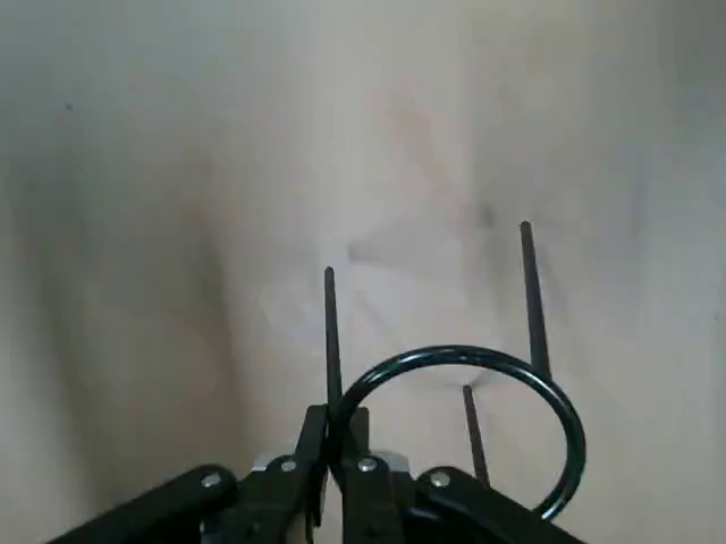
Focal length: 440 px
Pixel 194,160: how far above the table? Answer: 0.0 cm
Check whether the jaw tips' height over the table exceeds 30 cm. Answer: No
